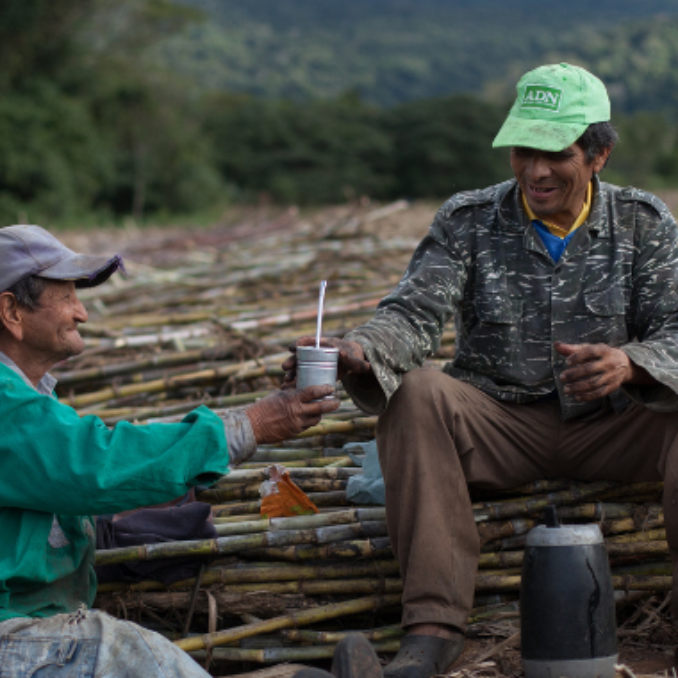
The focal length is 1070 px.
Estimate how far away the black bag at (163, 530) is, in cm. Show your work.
Endpoints: (97, 548), (211, 522)
Physical size: about 35.5 cm
Apparent size = sqrt((211 - 97)^2 + (548 - 522)^2) = 117 px
Depth = focal length * physical size / apparent size = 1070 * 35.5 / 117 = 324.7 cm
